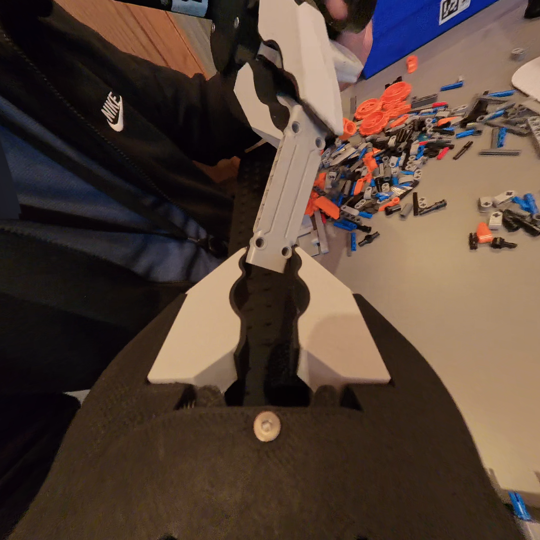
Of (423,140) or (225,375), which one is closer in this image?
(225,375)

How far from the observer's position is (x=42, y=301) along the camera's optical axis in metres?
0.196

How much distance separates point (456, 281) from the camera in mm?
197

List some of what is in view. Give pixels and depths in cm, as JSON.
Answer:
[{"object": "black jacket", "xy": [117, 131], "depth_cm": 27.8}]

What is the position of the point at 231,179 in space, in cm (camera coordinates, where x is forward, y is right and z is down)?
(52.2, -8.9, -20.8)

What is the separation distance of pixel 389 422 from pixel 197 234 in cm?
31.9

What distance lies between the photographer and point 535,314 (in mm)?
164

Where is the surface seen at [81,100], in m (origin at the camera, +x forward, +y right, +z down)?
(0.255, -0.212, -0.191)

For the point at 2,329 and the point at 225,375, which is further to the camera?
the point at 2,329

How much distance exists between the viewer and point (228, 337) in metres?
0.074

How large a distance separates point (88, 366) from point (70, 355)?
0.023 m

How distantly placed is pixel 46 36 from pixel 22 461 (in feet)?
1.359

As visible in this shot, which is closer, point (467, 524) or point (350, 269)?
point (467, 524)

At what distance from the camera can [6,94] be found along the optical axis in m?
0.207

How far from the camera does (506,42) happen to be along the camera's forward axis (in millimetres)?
296

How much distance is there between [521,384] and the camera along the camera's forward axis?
0.496 ft

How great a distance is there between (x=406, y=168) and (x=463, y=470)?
1.000 feet

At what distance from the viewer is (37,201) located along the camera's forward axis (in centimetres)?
22.0
